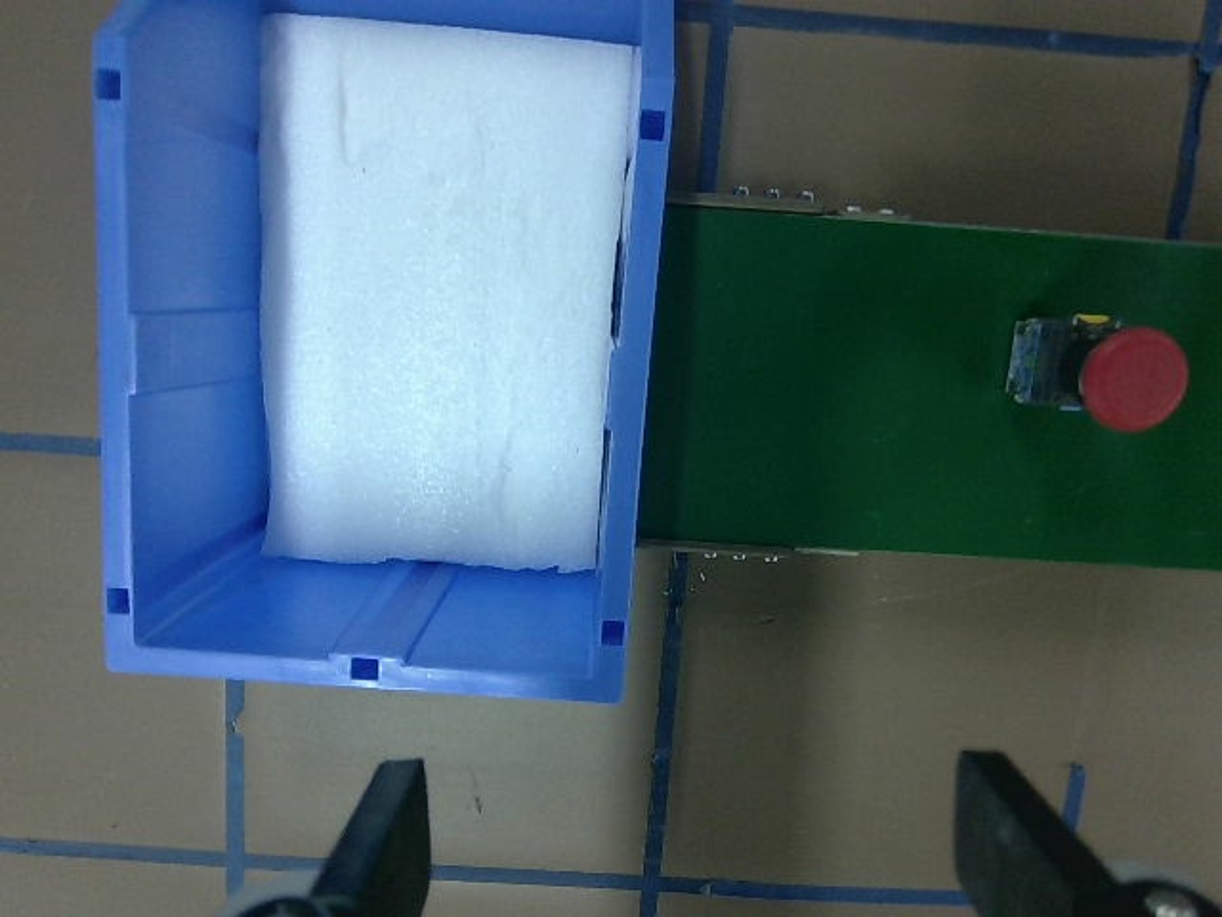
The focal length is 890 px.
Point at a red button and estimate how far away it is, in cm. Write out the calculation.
Location: (1135, 377)
Opposite edges: (1135, 329), (1135, 430)
Apparent span = 430 − 329 = 101 px
Real span ≈ 3.8 cm
Distance = focal length × real span ÷ apparent span = 890 × 3.8 ÷ 101 = 33.5 cm
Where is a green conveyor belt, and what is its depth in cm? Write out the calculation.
Location: (833, 411)
Opposite edges: (929, 550), (945, 227)
Apparent span = √((945 − 929)² + (550 − 227)²) = 323 px
Real span ≈ 14.4 cm
Distance = focal length × real span ÷ apparent span = 890 × 14.4 ÷ 323 = 39.7 cm
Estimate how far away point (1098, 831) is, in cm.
51.5
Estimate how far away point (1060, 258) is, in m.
0.39
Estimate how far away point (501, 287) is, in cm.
42.3
